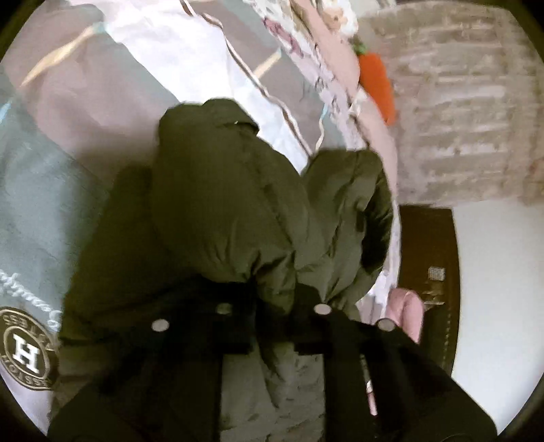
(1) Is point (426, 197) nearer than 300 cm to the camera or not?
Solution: yes
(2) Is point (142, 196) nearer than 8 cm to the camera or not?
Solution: no
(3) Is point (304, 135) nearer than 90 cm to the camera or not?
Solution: yes
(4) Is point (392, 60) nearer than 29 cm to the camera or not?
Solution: no
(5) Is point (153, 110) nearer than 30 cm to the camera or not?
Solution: yes
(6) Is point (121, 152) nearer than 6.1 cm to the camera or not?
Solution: no
